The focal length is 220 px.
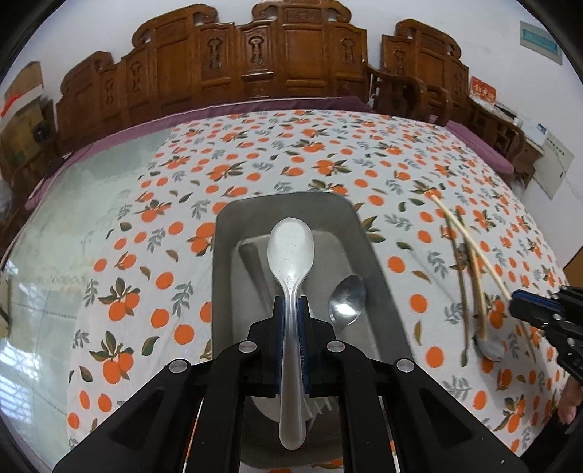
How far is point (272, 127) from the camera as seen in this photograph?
437 mm

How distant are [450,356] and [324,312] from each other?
13.6 cm

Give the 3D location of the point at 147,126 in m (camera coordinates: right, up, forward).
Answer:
(-0.748, 0.634, 0.863)

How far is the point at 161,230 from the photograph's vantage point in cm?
24.9

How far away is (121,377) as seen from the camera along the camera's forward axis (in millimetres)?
138

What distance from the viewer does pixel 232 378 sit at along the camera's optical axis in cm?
6.2

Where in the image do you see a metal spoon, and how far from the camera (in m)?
(346, 299), 0.176 m

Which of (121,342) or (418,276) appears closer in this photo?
(121,342)

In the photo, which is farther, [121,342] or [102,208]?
[102,208]

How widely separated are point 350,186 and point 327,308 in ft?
0.613

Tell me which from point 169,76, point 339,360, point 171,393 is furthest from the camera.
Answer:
point 169,76

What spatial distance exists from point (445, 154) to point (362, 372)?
55.1 centimetres

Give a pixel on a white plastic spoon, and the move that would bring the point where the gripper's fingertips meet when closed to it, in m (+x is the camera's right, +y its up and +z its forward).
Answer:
[290,250], offset (0.000, 0.033, 0.018)

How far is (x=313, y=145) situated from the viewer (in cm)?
37.9

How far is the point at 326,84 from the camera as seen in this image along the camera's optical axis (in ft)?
3.104

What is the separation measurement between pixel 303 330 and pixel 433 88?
98.6 centimetres

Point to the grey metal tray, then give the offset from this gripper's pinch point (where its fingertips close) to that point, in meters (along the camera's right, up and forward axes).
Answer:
[371,255], offset (0.063, 0.029, 0.038)

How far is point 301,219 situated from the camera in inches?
9.04

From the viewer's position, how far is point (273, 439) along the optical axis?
0.121 m

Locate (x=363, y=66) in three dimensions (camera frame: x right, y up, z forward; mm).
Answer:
(395, 994, 877)
